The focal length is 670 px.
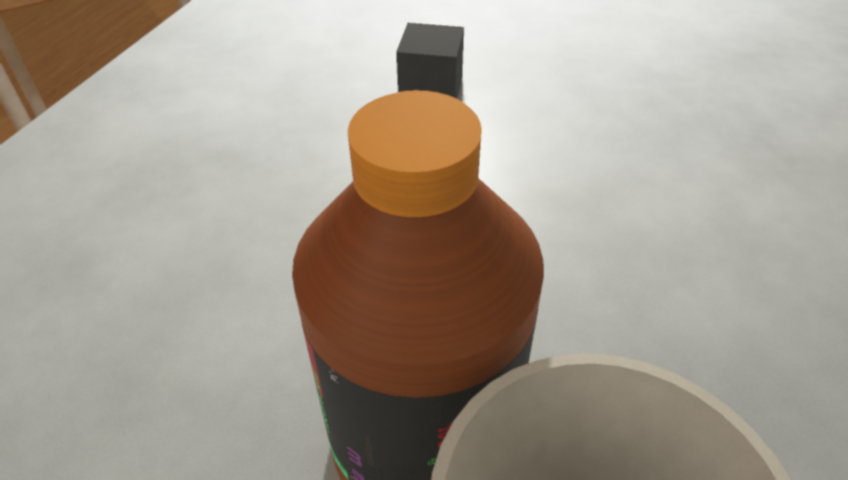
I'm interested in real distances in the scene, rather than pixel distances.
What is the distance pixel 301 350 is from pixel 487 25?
0.941 ft

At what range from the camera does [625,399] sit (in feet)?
0.567

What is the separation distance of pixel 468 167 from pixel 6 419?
22.2cm

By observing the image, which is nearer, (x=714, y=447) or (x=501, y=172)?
(x=714, y=447)

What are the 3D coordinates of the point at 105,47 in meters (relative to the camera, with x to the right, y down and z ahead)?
(-0.858, -0.518, 1.809)

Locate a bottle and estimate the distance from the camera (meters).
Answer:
[412,287], 0.154 meters

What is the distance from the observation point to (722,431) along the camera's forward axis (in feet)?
0.520

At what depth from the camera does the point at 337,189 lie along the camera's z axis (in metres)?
0.350

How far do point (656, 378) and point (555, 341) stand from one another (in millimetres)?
117

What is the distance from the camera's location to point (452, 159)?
0.466 ft

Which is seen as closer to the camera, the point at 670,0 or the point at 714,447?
the point at 714,447

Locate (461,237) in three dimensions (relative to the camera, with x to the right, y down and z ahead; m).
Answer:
(0.009, -0.001, 0.155)

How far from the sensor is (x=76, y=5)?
1.978 meters

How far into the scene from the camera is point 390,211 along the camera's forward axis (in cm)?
14.9

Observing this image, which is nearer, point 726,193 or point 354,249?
point 354,249

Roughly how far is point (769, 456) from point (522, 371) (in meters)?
0.057

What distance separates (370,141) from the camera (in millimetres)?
147

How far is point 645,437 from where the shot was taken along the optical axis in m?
0.178
